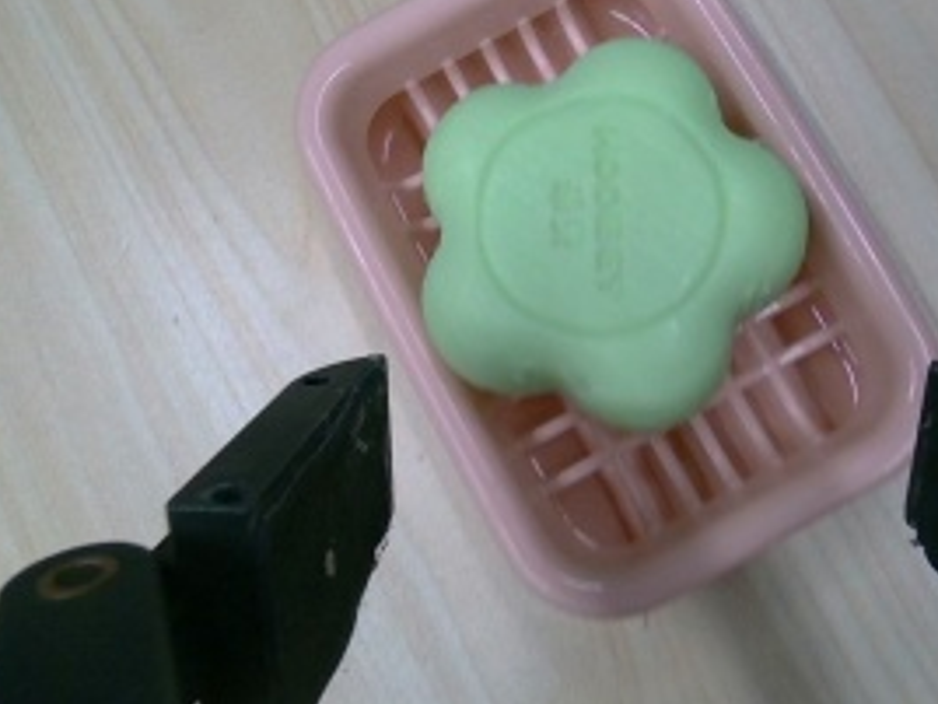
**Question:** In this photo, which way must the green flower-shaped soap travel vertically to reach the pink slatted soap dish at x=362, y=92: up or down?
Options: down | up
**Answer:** up

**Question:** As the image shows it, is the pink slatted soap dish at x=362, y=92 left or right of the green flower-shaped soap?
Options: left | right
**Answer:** left

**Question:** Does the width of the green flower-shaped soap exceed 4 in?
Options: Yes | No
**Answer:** No

